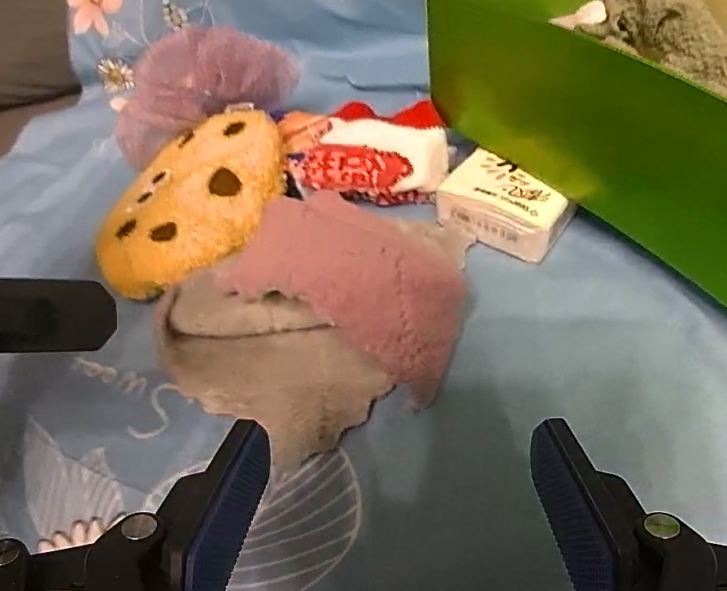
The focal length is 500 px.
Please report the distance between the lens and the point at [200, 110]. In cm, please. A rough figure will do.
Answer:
28 cm
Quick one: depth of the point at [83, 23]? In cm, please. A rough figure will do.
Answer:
48 cm
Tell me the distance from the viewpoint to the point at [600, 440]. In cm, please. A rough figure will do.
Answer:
14 cm
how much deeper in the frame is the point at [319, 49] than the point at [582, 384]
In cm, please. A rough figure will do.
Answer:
28 cm
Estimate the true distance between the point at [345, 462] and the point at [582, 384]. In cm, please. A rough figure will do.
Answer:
8 cm
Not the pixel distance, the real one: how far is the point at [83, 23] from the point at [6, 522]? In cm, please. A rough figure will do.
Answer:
57 cm
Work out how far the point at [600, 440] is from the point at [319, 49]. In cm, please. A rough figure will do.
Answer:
42 cm
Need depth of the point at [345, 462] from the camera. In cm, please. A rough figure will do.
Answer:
16 cm
